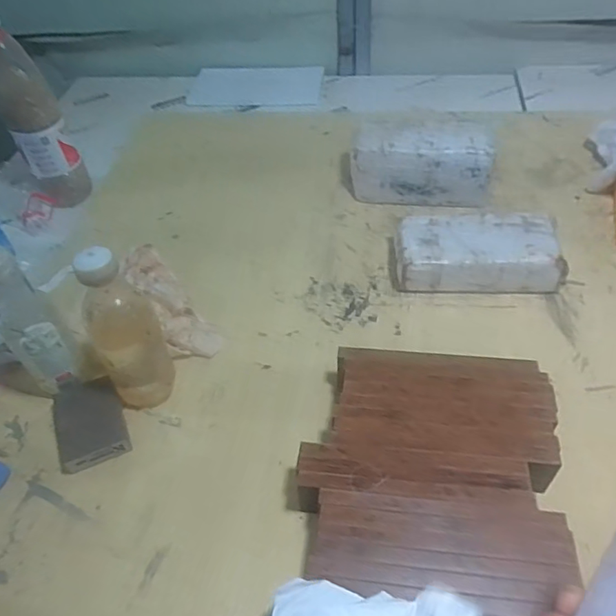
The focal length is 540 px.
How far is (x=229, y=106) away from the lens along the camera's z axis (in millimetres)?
1143

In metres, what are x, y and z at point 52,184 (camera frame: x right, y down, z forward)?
(-0.442, -0.214, 0.926)

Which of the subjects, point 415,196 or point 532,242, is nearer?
point 532,242

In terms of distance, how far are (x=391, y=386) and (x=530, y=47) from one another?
0.964 metres

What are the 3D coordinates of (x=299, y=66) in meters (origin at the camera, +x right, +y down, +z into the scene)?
(-0.020, -0.553, 1.250)

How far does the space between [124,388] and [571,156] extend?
820mm

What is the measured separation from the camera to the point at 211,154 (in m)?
1.013

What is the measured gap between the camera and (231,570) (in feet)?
1.672

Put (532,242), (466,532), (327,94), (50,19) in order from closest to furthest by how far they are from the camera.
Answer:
1. (466,532)
2. (532,242)
3. (327,94)
4. (50,19)

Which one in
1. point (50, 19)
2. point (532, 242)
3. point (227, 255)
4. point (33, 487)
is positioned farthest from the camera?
point (50, 19)

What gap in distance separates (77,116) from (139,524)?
0.890m

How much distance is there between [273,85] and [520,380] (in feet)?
2.956

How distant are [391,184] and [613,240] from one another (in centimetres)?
33.3

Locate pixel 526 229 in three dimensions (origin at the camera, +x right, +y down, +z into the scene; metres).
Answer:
(0.288, -0.103, 0.721)

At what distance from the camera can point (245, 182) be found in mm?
957

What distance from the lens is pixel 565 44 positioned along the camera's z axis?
3.830 ft

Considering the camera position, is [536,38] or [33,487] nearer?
[33,487]

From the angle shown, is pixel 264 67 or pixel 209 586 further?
pixel 264 67

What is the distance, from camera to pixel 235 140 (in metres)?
1.042

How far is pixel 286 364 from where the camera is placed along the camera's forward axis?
674 millimetres

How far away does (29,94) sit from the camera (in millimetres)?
801

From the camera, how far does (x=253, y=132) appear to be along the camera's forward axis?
105.5 centimetres

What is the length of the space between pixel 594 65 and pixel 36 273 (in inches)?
45.58
